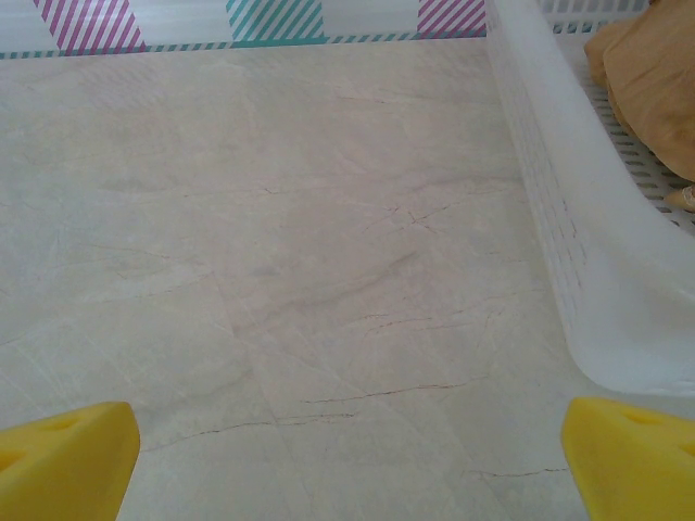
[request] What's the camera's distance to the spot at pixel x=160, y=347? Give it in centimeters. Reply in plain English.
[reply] The camera sees the spot at pixel x=160, y=347 at a depth of 18.7 centimeters.
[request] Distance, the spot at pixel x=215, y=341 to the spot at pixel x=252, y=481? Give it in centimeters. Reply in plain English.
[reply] The distance from the spot at pixel x=215, y=341 to the spot at pixel x=252, y=481 is 6.2 centimeters.
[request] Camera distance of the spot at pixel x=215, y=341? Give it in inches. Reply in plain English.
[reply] From where the picture was taken, the spot at pixel x=215, y=341 is about 7.4 inches away.
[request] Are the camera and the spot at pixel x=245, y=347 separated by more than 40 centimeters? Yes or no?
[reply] no
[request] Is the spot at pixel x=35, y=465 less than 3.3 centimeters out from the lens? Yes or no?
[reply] no
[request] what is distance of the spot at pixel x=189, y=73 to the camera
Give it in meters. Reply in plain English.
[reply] Seen from the camera, the spot at pixel x=189, y=73 lies at a depth of 0.349 meters.
